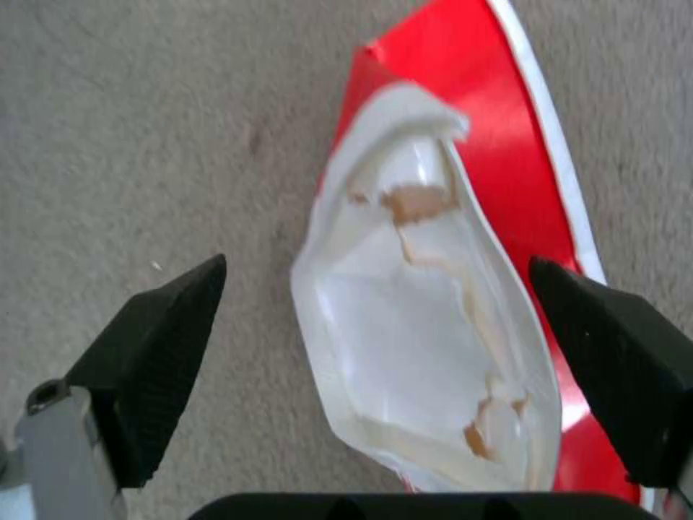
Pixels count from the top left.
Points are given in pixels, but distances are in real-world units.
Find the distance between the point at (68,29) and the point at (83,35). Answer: 0.6 centimetres
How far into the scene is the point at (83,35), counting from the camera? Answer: 14.5 centimetres
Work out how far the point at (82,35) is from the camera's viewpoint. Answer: 14.5 centimetres
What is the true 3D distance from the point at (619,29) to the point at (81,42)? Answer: 21.8 centimetres
